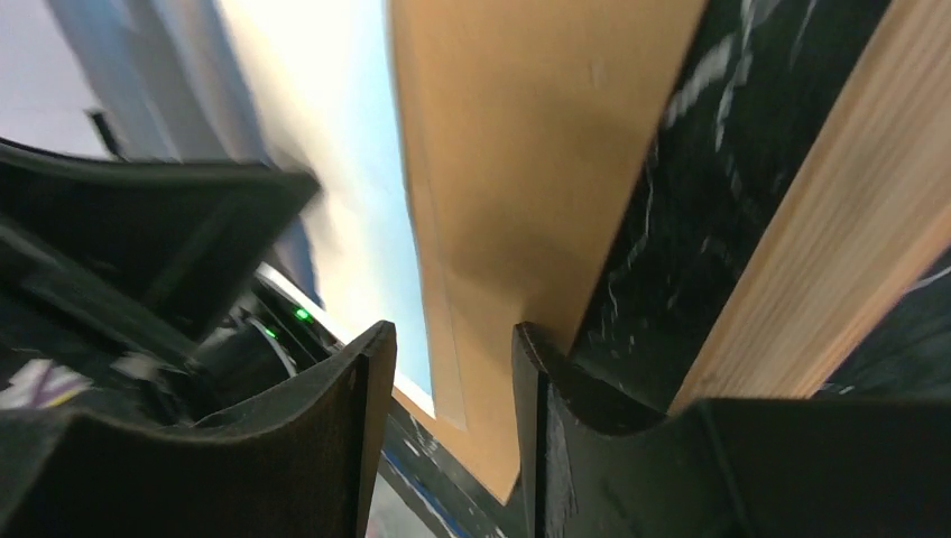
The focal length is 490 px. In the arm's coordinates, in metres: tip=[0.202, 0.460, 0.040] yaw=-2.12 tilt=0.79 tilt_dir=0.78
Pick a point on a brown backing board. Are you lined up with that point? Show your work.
Brown backing board: at (857, 234)
Spot straight below the gripper: (489, 302)
Error right in the image ≈ 0.077 m
Error up in the image ≈ 0.064 m
Image right, in the arm's axes = (cos(yaw), sin(yaw)) = (cos(-2.12), sin(-2.12)) = (-0.522, -0.853)
Image up, in the arm's axes = (-sin(yaw), cos(yaw)) = (0.853, -0.522)
Move = error right * image right + error up * image up = 0.077 * (-0.522, -0.853) + 0.064 * (0.853, -0.522) = (0.014, -0.099) m
Target = tip + move = (0.202, 0.460) + (0.014, -0.099) = (0.216, 0.361) m
Distance to move = sqrt(0.014^2 + (-0.099)^2) = 0.100 m
Lined up (within 0.02 m)? 0.100 >= 0.02, so no
